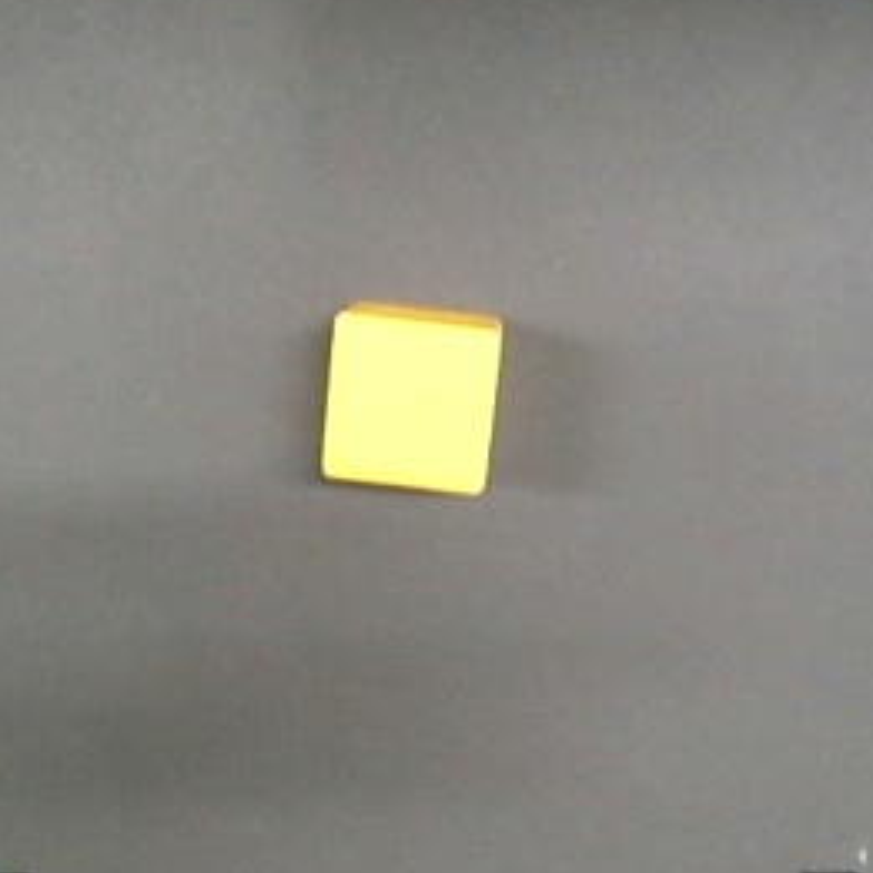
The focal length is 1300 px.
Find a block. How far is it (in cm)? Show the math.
Pixel: (413, 372)
Endpoints: (402, 485), (420, 308)
Apparent size = √((420 - 402)² + (485 - 308)²) = 178 px
Actual size ≈ 5.3 cm
Depth = focal length · actual size / apparent size = 1300 · 5.3 / 178 = 38.7 cm
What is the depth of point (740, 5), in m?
0.414
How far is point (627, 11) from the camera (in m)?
0.415
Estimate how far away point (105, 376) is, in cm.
43.8
